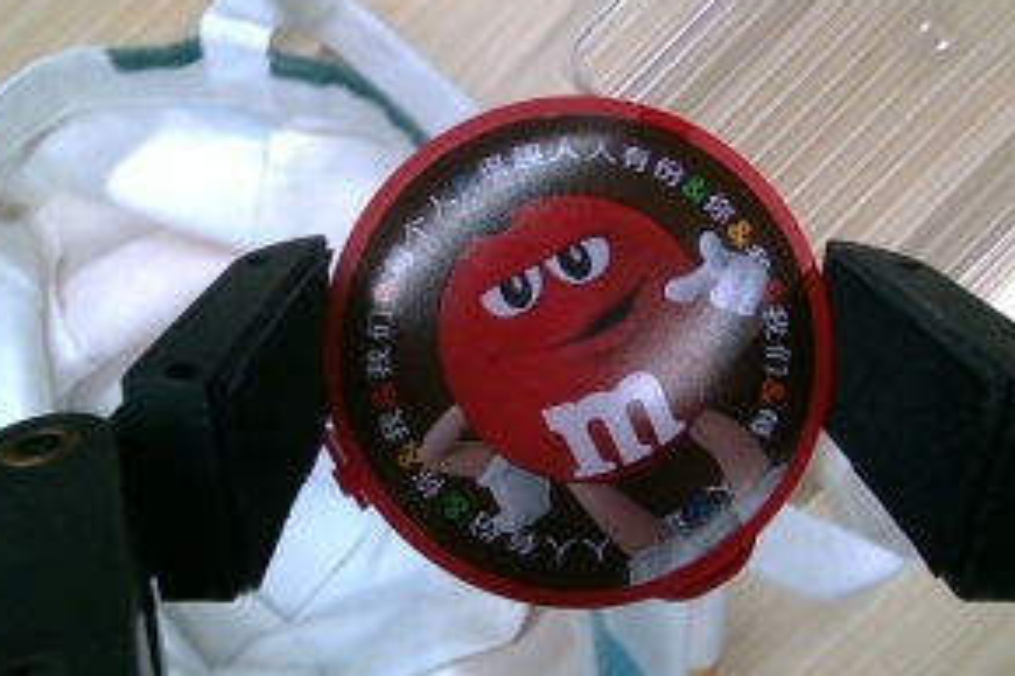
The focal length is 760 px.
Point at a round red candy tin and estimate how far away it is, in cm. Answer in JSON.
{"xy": [579, 359], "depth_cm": 8.5}
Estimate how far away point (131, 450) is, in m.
0.070
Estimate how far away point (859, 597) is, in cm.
28.6
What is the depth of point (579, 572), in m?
0.085
